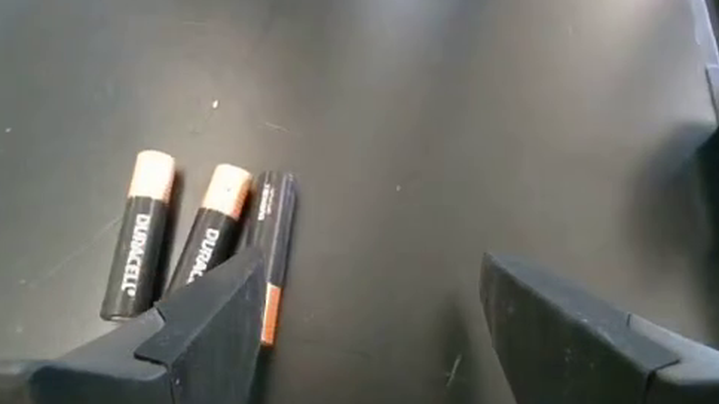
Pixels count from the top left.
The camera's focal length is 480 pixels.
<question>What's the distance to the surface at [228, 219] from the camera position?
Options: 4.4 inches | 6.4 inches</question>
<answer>4.4 inches</answer>
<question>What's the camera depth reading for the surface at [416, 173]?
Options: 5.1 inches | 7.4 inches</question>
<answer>5.1 inches</answer>
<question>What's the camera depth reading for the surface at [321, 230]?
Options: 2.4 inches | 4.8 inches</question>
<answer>4.8 inches</answer>
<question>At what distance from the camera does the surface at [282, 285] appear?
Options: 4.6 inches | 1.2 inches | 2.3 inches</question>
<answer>4.6 inches</answer>
